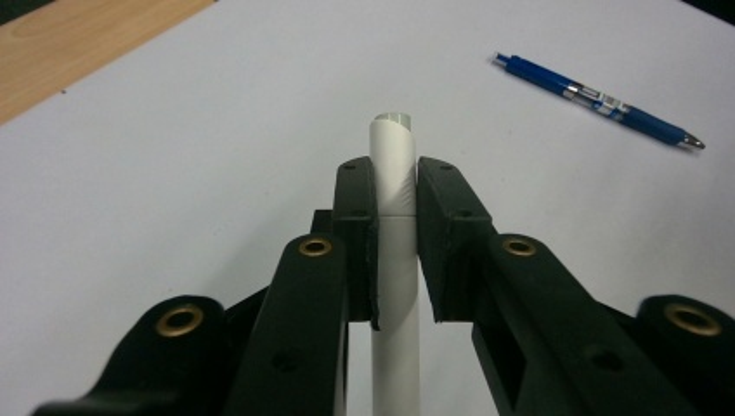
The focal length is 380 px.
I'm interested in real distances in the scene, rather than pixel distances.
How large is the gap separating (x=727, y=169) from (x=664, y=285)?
11.0 centimetres

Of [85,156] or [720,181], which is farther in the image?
[720,181]

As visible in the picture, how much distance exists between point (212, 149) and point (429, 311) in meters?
0.147

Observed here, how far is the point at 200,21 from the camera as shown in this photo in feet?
0.840

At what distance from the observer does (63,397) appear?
0.153 m

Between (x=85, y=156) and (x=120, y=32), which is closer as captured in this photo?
(x=85, y=156)

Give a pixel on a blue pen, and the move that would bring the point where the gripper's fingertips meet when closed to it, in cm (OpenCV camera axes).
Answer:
(598, 101), offset (15.1, -6.7, 14.3)

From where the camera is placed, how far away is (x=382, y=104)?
0.240 m

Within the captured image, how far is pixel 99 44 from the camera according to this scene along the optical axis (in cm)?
25.7

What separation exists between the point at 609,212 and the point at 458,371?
0.134 m

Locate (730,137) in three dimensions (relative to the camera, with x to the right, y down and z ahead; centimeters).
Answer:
(25.2, -4.9, 26.0)

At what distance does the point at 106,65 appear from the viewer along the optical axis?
0.230 metres

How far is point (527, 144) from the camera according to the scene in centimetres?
23.8

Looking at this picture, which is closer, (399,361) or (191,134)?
(399,361)

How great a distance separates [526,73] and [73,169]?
0.925 feet

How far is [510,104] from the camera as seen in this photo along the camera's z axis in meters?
0.252

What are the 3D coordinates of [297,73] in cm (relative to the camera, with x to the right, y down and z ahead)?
(-4.6, -8.8, 24.4)

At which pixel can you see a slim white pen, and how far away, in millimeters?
[394,252], 97 millimeters

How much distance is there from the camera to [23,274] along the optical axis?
17.2 centimetres
